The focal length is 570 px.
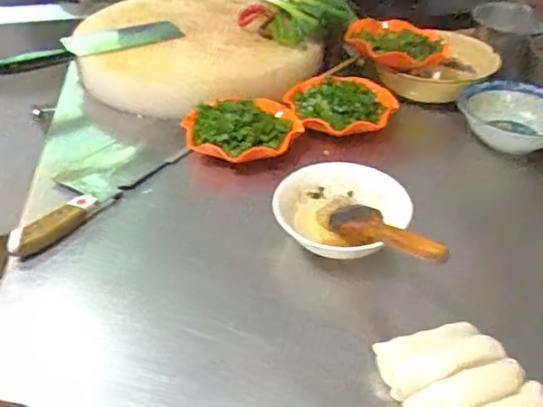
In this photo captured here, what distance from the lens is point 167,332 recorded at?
0.539m

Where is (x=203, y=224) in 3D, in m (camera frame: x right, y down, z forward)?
(-0.079, 0.025, 0.663)

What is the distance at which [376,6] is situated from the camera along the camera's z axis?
1215 millimetres

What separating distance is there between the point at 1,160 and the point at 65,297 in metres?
0.993

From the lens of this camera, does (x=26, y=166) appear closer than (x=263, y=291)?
No

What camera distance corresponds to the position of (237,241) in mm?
638

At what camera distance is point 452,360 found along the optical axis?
45.4 centimetres

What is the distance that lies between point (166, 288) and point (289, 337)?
5.70 inches

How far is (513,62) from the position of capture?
888 mm

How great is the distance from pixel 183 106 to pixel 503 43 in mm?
524

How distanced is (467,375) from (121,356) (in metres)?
0.297

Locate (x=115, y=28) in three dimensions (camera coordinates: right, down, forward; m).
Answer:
(-0.284, -0.318, 1.038)

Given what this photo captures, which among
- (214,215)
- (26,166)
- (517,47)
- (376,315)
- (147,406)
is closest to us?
(147,406)

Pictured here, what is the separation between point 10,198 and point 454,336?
1315mm

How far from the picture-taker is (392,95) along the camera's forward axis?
2.758 ft

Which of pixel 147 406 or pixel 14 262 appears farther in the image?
pixel 14 262

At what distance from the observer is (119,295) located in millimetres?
582

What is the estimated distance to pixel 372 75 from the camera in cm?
86.4

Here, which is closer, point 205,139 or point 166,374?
point 166,374

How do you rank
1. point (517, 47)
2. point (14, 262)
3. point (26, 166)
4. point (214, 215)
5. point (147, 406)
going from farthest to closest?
1. point (26, 166)
2. point (517, 47)
3. point (214, 215)
4. point (14, 262)
5. point (147, 406)

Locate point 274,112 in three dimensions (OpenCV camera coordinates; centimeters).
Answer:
(0.5, -13.0, 81.8)

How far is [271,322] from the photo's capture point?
0.546 meters

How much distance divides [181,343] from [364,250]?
0.197 meters
